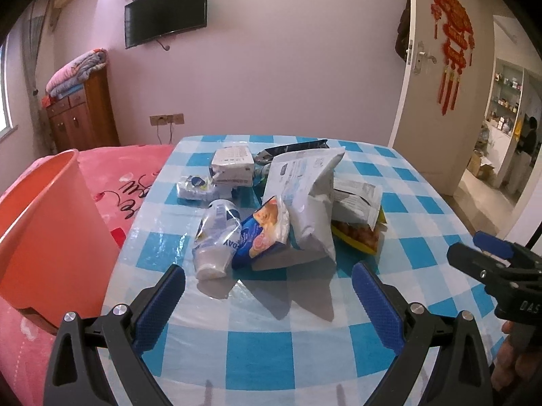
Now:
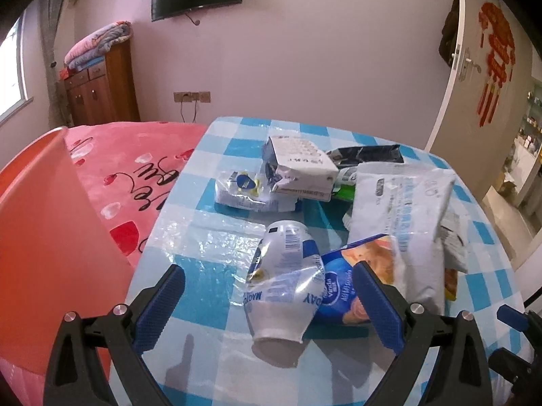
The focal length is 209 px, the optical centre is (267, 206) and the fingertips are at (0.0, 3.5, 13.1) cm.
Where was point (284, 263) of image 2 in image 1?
[216, 226]
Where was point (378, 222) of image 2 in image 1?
[278, 192]
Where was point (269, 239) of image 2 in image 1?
[208, 213]
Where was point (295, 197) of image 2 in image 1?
[230, 187]
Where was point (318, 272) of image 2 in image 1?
[236, 228]
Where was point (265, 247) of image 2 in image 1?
[206, 219]
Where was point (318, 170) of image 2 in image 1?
[239, 164]
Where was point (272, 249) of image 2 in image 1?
[209, 218]
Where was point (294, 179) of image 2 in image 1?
[222, 172]
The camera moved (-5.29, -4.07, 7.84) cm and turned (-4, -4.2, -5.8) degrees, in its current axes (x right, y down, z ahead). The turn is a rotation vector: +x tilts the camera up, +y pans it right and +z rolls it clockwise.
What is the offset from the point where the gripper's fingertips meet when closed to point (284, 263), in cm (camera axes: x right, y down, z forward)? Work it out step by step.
Same point in image 1: (216, 226)
Lens distortion: small
With the camera's turn undone = (216, 226) rotated by (4, 4.2, 5.8) degrees = (231, 207)
Disparity in y = 207 - 263 = -56 px
Pixels from centre = 207 - 206 = 1 px
Depth = (focal length * move down - pixels from centre * move ahead) / disparity = (209 * (-4.07) - 1 * 7.84) / (-56) = (-850.63 - 7.84) / (-56) = -858.47 / (-56) = 15.3 cm
Right of the camera = (x - centre x) * depth / focal length = (284 - 267) * 15.3 / 209 = 1.2 cm
Down from the camera = (y - centre y) * depth / focal length = (263 - 206) * 15.3 / 209 = 4.2 cm
From the fingertips = (right, down, depth) - fingertips = (1.2, 4.2, 15.3) - (0.0, 3.5, 13.1) = (1.2, 0.7, 2.2) cm
Would closing now pinch that exact spot? no
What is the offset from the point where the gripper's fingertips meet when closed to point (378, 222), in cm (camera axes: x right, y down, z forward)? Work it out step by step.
Same point in image 1: (278, 192)
Lens distortion: too large to triangulate
Estimated depth ≈ 14.1 cm
Right of the camera ≈ 8.3 cm
Down from the camera ≈ 1.2 cm
From the fingertips = (right, down, depth) - fingertips = (8.3, 1.2, 14.1) - (0.0, 3.5, 13.1) = (8.3, -2.3, 1.0) cm
Would closing now pinch that exact spot? no
